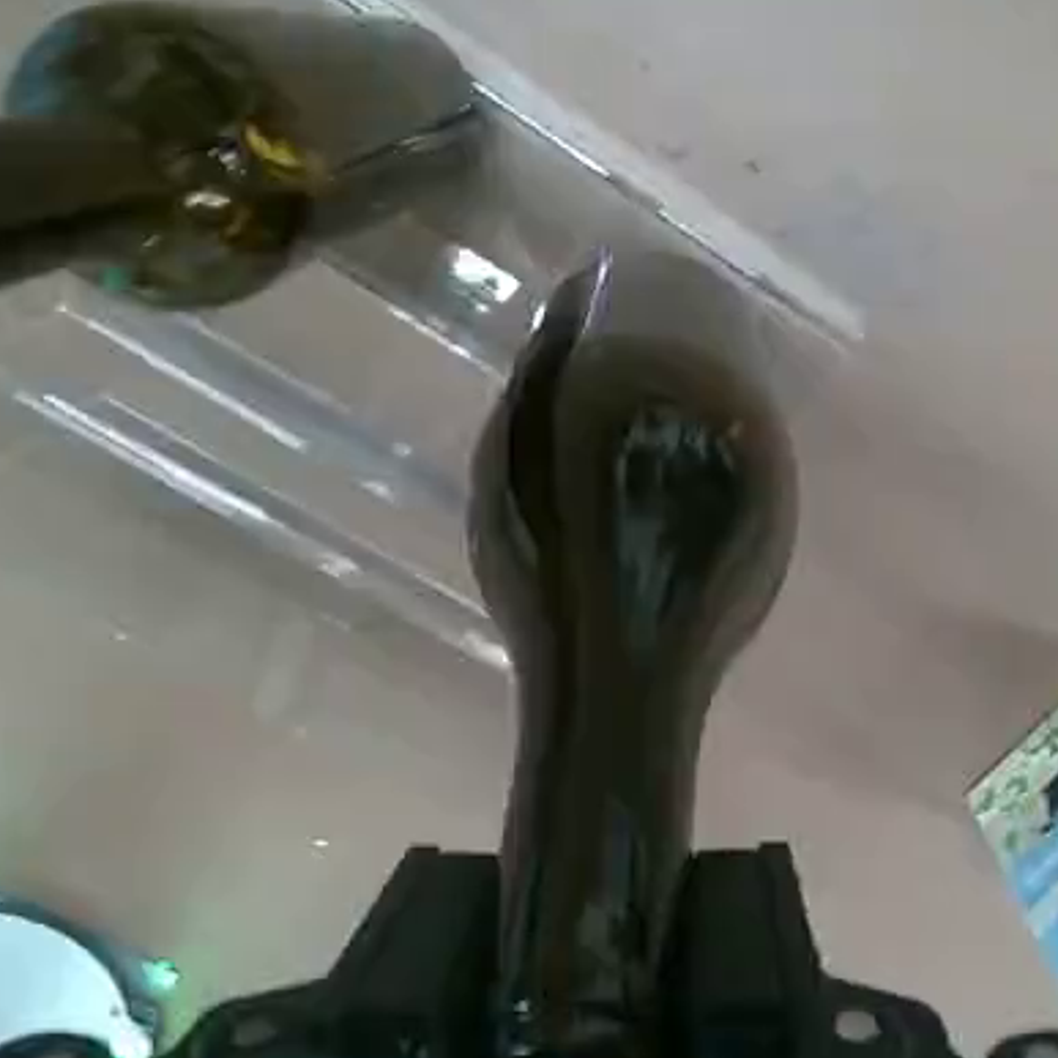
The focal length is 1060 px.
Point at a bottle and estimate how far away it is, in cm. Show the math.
Location: (173, 148)
Opposite edges: (108, 3), (136, 300)
Apparent size = sqrt((136 - 108)**2 + (300 - 3)**2) = 298 px
True size ~ 6.8 cm
Distance from the camera = focal length * true size / apparent size = 1060 * 6.8 / 298 = 24.2 cm
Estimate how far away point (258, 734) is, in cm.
60.6
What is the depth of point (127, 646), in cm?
58.3
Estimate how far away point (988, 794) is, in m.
0.600
